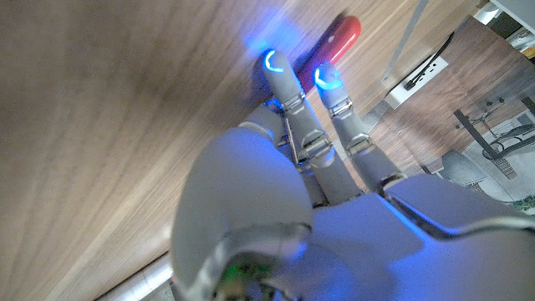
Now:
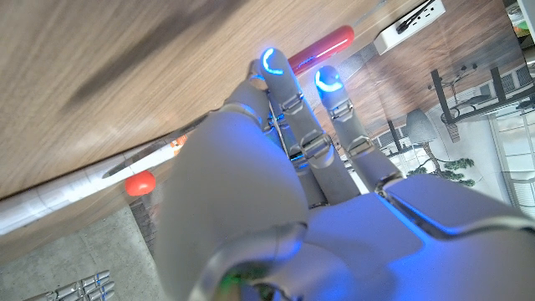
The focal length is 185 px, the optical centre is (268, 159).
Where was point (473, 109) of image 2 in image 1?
[519, 141]
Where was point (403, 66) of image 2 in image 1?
[421, 112]
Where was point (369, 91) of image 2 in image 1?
[392, 141]
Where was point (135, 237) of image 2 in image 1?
out of view
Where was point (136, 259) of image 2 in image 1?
out of view
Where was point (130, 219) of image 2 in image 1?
out of view
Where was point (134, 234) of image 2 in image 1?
out of view
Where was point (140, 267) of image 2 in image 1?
out of view
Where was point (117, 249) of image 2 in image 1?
out of view
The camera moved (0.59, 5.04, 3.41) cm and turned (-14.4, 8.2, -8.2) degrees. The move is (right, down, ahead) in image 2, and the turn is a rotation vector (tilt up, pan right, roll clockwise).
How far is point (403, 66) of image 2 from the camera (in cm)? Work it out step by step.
In image 1: (421, 112)
Lens distortion: small, but non-square pixels can throw off triangulation
Depth: about 62.8 cm
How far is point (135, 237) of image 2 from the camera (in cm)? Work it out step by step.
In image 1: out of view, so can't triangulate
Depth: about 96.7 cm
